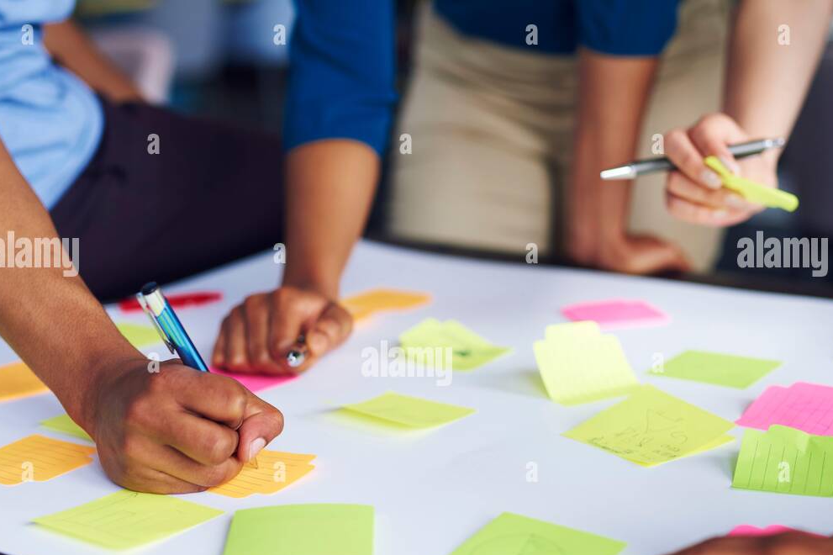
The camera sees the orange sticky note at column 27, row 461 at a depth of 94.0 cm.
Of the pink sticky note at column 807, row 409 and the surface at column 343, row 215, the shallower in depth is the pink sticky note at column 807, row 409.
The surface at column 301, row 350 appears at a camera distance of 107.3 cm.
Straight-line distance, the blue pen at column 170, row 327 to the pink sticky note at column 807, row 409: 38.3 cm.
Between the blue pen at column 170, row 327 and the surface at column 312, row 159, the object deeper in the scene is the surface at column 312, row 159.
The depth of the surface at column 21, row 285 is 94.2 cm.
